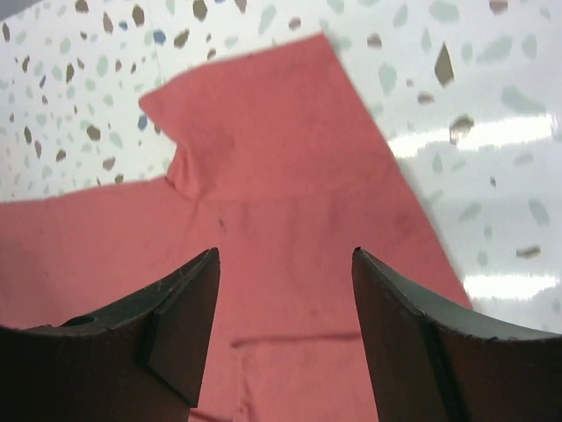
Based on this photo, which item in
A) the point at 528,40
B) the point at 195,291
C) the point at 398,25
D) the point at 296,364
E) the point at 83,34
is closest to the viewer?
the point at 195,291

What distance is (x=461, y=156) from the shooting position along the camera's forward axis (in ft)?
0.792

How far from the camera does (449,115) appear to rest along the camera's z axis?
0.240 m

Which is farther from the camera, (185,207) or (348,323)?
(185,207)

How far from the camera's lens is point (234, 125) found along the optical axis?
0.304 meters

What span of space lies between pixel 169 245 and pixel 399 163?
236 mm

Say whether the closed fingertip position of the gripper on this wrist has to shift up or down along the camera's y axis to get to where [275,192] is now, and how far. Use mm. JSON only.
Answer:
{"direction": "up", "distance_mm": 38}

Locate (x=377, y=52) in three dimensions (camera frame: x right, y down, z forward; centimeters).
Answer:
(6.5, -12.0, 25.1)

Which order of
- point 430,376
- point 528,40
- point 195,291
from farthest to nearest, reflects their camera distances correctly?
1. point 528,40
2. point 195,291
3. point 430,376

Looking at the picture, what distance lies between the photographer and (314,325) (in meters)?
0.305

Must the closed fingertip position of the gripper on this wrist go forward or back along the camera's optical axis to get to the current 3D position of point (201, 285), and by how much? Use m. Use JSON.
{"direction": "back", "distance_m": 0.032}

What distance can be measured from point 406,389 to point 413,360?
0.011m

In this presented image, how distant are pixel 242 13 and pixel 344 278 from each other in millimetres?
236

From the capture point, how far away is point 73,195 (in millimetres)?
398

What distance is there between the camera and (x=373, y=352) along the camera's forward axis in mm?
113

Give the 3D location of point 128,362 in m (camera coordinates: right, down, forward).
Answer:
(-0.031, 0.028, 0.065)

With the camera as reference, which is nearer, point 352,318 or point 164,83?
point 352,318

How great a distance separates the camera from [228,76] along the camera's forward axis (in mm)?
299

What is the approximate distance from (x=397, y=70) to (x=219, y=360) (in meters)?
0.312

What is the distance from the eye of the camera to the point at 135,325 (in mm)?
70

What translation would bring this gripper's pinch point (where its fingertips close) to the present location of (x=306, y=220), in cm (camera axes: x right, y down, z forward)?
(1.7, -1.5, 14.4)

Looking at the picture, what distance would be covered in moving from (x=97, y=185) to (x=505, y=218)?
1.286ft

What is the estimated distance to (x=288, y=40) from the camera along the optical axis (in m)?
0.275

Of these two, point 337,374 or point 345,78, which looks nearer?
point 345,78

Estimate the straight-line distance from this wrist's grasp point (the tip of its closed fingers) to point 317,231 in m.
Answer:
0.144

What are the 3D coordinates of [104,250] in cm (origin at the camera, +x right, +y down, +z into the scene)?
(-21.1, 3.8, 39.3)

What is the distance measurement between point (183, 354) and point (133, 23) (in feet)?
1.128
